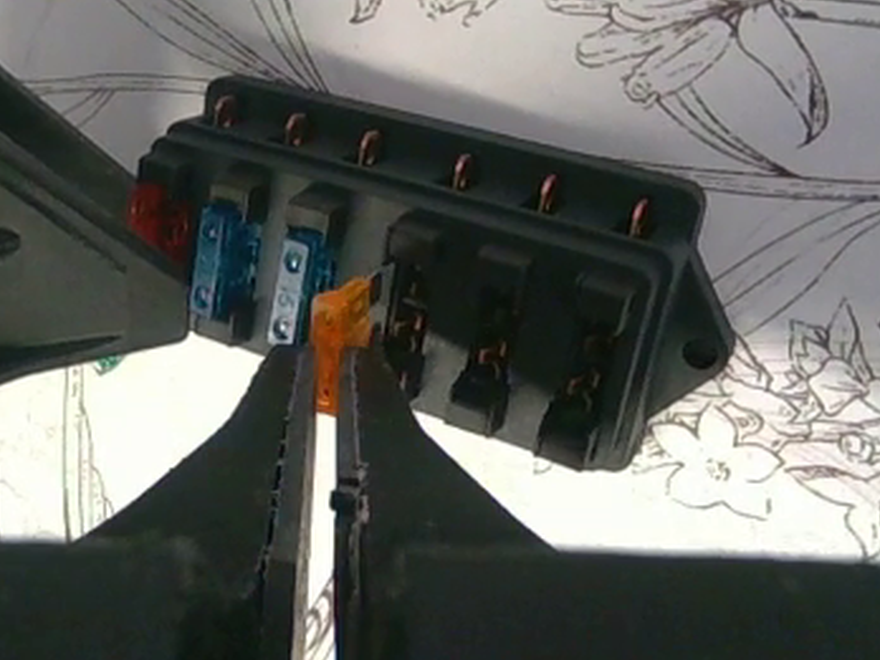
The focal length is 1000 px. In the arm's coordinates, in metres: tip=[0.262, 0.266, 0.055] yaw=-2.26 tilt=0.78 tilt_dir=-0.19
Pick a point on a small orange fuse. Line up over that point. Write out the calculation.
Small orange fuse: at (337, 317)
Where the gripper would land: (419, 295)
Offset right in the image: about 0.007 m (measured in the arm's xy plane; from this camera angle, the point appears left of the landing spot)
Offset up in the image: about 0.009 m (measured in the arm's xy plane; from this camera angle, the point appears below the landing spot)
Image right, in the arm's axes = (cos(yaw), sin(yaw)) = (cos(-2.26), sin(-2.26)) = (-0.636, -0.772)
Image up, in the arm's axes = (-sin(yaw), cos(yaw)) = (0.772, -0.636)
Move = offset right * image right + offset up * image up = 0.007 * (-0.636, -0.772) + 0.009 * (0.772, -0.636) = (0.002, -0.011) m
Target = tip + move = (0.262, 0.266) + (0.002, -0.011) = (0.264, 0.255) m
Distance to move = sqrt(0.002^2 + (-0.011)^2) = 0.011 m
Lined up already (within 0.02 m)? 0.011 < 0.02, so yes
